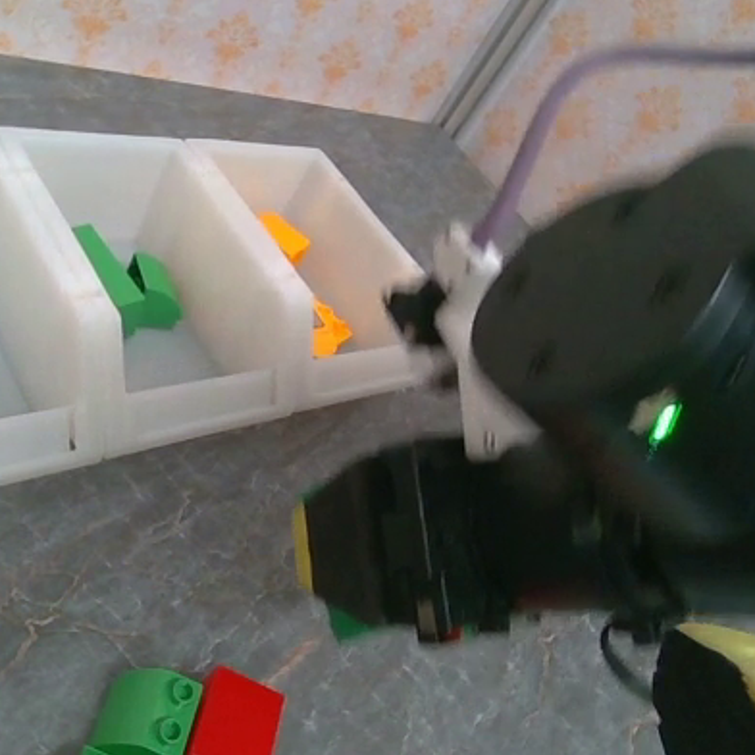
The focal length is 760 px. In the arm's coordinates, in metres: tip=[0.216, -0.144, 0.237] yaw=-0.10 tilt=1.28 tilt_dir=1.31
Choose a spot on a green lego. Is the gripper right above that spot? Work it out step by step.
Green lego: pixel (145, 723)
Spot straight below the gripper: below the image
Gap right in the image ≈ 0.042 m
Gap up in the image ≈ 0.071 m
Image right, in the arm's axes = (cos(yaw), sin(yaw)) = (cos(-0.10), sin(-0.10)) = (0.995, -0.100)
Image up, in the arm's axes = (-sin(yaw), cos(yaw)) = (0.100, 0.995)
Move = gap right × image right + gap up × image up = 0.042 × (0.995, -0.100) + 0.071 × (0.100, 0.995) = (0.049, 0.066) m
Goal = tip + move = (0.216, -0.144) + (0.049, 0.066) = (0.265, -0.078) m
Length of the move = √(0.049² + 0.066²) = 0.082 m
Lined up (within 0.02 m)? 0.082 ≥ 0.02, so no
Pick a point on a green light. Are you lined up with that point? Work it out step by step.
Green light: pixel (671, 413)
Spot straight below the gripper: below the image
Gap right in the image ≈ 0.070 m
Gap up in the image ≈ 0.053 m
Image right, in the arm's axes = (cos(yaw), sin(yaw)) = (cos(-0.10), sin(-0.10)) = (0.995, -0.100)
Image up, in the arm's axes = (-sin(yaw), cos(yaw)) = (0.100, 0.995)
Move = gap right × image right + gap up × image up = 0.070 × (0.995, -0.100) + 0.053 × (0.100, 0.995) = (0.075, 0.046) m
Goal = tip + move = (0.216, -0.144) + (0.075, 0.046) = (0.291, -0.098) m
Length of the move = √(0.075² + 0.046²) = 0.088 m
Lined up (within 0.02 m)? 0.088 ≥ 0.02, so no
